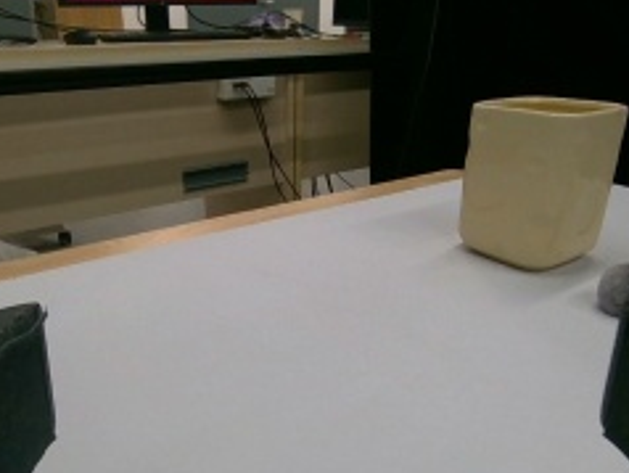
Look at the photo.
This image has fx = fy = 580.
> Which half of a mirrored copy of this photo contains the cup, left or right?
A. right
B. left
B
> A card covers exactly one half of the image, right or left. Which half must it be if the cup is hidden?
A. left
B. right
B
